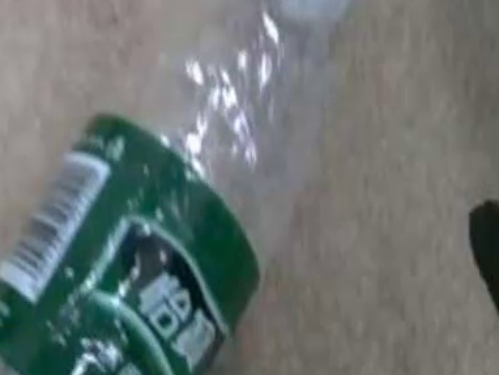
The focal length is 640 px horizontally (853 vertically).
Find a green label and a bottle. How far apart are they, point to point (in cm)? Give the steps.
Green label: pixel (124, 286), depth ≈ 14.4 cm
Bottle: pixel (102, 319), depth ≈ 14.2 cm
Offset across the image ≈ 0.7 cm
Depth offset = 14.4 - 14.2 = 0.2 cm
Straight-line distance = sqrt(offset across the image^2 + depth offset^2) = sqrt(0.7^2 + 0.2^2) = 0.7 cm
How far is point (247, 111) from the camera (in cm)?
16.9
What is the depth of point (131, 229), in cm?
14.7
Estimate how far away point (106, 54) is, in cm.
22.1
